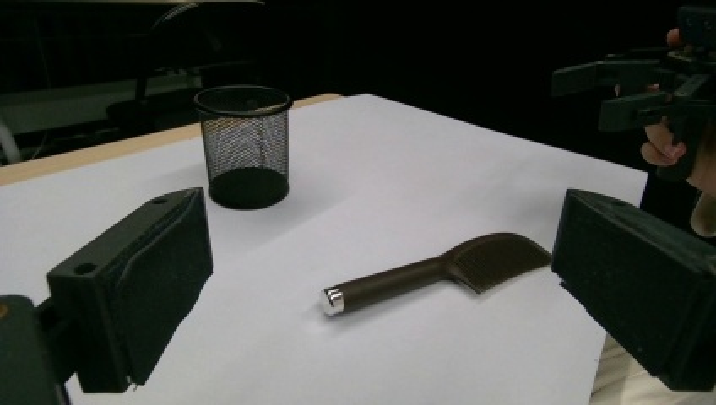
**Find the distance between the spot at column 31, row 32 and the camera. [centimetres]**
135.1 centimetres

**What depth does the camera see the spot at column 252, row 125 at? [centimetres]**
31.7 centimetres

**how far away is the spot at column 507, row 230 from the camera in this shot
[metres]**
0.370 metres

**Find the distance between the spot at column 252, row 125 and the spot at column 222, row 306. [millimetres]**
152 millimetres

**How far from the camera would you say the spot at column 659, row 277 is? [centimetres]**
6.8 centimetres

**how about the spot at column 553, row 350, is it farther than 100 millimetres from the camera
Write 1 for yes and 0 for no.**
1

